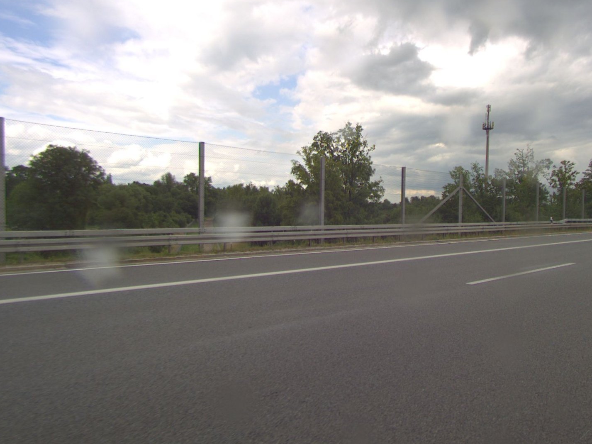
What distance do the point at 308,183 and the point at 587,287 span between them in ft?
98.2

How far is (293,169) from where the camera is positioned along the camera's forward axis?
39.6m

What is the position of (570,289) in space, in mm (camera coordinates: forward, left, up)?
(7559, -5294, -1262)

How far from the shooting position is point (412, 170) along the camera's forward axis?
76.1 ft

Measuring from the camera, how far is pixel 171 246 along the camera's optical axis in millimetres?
14241

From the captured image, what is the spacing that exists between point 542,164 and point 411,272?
76805 millimetres

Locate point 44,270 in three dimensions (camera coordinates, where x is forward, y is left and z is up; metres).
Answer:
(10.96, 6.29, -1.16)

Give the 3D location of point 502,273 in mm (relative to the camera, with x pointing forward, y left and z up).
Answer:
(9703, -5042, -1215)

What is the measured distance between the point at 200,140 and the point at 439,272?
33.7ft

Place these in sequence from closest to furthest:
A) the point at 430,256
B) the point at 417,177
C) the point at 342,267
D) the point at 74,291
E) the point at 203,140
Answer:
1. the point at 74,291
2. the point at 342,267
3. the point at 430,256
4. the point at 203,140
5. the point at 417,177

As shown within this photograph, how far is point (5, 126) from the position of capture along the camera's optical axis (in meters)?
12.6

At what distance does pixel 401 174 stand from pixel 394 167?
28.2 inches

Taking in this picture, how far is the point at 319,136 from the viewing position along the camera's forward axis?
4292cm

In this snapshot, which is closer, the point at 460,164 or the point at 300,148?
the point at 300,148

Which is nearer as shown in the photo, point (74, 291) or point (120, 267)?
point (74, 291)

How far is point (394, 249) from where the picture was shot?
1633 cm

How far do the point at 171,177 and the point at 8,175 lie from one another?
15.2ft

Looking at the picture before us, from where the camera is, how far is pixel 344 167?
4119cm

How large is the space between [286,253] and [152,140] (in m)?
6.08

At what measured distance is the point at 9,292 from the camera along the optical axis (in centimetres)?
766

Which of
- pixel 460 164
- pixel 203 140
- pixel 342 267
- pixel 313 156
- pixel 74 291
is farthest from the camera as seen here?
pixel 460 164

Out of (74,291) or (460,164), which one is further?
(460,164)

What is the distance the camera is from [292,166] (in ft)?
130
